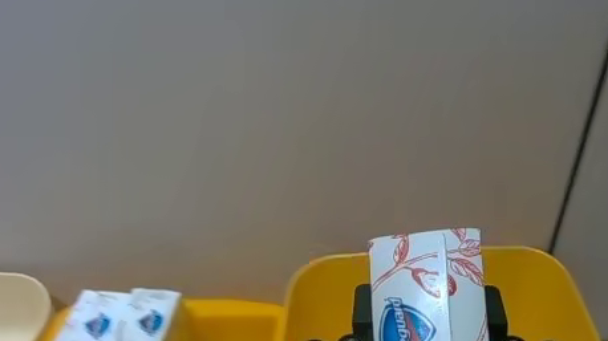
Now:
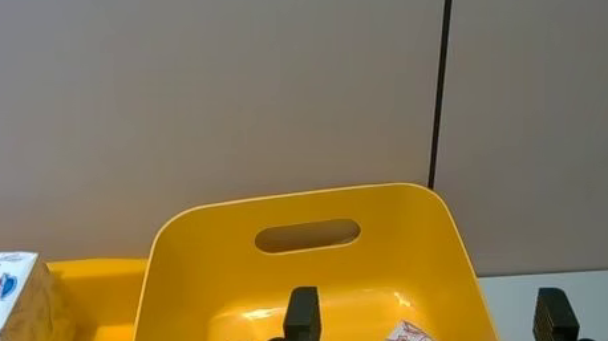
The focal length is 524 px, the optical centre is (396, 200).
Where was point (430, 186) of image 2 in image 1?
[550, 252]
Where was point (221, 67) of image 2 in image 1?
[374, 134]
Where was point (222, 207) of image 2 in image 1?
[351, 261]
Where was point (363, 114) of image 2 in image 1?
[498, 183]
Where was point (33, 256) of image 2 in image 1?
[177, 296]
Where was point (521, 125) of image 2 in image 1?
out of view
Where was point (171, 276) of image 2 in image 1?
[299, 324]
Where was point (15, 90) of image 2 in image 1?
[185, 146]
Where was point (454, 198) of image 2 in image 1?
[571, 264]
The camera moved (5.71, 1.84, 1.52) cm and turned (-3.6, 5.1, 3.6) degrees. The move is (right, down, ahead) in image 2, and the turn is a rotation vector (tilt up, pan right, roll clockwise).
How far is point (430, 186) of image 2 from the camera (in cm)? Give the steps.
In image 1: (550, 252)
Lens distortion: small
With the camera's turn undone = (550, 252) rotated by (3.6, -5.1, -3.6) degrees = (502, 210)
Shift in x = 502 - 430 = 72 px
Pixels from centre = 502 - 396 = 106 px
Depth = (focal length × move right - pixels from centre × move ahead) / shift = (524 × 5.71 - 106 × 1.52) / 72 = (2992.04 - 161.12) / 72 = 2830.92 / 72 = 39.3 cm
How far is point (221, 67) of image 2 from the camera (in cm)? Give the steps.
In image 1: (374, 134)
Lens distortion: small
With the camera's turn undone = (374, 134) rotated by (3.6, -5.1, -3.6) degrees = (321, 103)
Shift in x = 321 - 221 = 100 px
Pixels from centre = 321 - 396 = -75 px
Depth = (focal length × move right - pixels from centre × move ahead) / shift = (524 × 5.71 - (-75) × 1.52) / 100 = (2992.04 - (-114)) / 100 = 3106.04 / 100 = 31.1 cm
